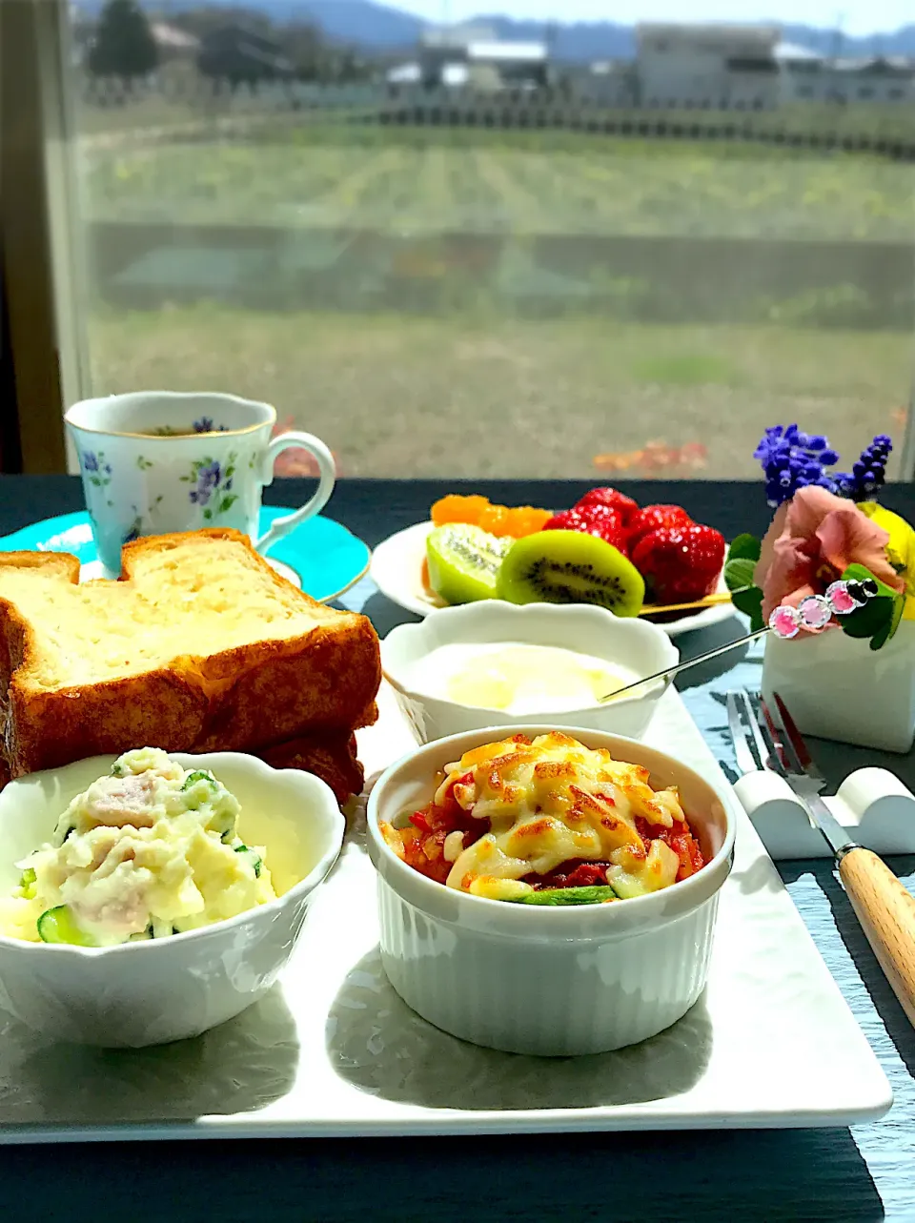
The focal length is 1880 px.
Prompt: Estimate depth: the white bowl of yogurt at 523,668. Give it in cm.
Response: 62.8 centimetres

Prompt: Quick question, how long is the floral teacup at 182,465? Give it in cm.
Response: 9.7 centimetres

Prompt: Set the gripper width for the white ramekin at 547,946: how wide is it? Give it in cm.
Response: 8.7 centimetres

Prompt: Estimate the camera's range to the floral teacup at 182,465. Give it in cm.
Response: 71.1 centimetres

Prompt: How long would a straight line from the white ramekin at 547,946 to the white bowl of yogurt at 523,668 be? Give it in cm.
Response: 15.9 centimetres

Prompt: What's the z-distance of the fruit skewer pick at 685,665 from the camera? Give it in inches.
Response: 23.7 inches

